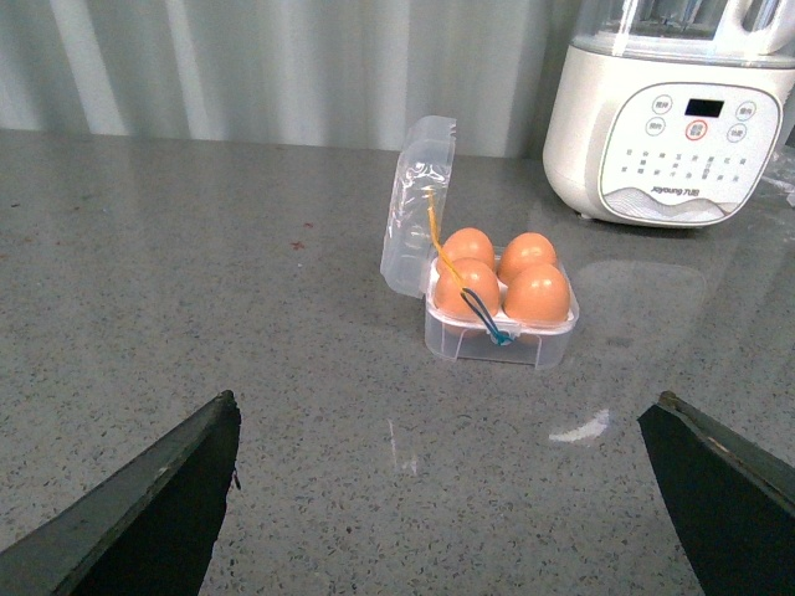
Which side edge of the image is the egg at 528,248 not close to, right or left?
Left.
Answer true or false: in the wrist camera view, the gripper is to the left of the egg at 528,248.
True.
